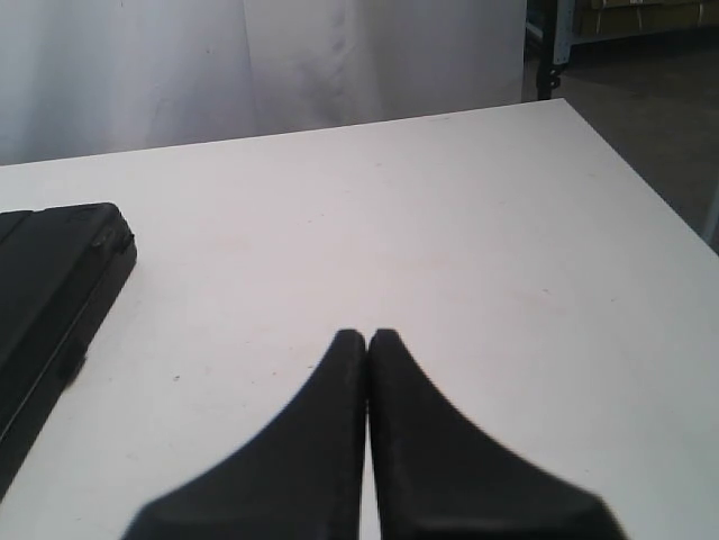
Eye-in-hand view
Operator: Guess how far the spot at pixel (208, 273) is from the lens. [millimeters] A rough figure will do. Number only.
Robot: 452
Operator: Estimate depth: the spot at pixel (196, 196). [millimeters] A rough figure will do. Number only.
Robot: 561
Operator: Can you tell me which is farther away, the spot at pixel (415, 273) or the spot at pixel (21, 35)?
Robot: spot at pixel (21, 35)
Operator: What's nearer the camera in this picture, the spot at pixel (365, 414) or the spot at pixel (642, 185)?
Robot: spot at pixel (365, 414)
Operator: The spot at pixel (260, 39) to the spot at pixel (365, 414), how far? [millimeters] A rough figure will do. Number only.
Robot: 731
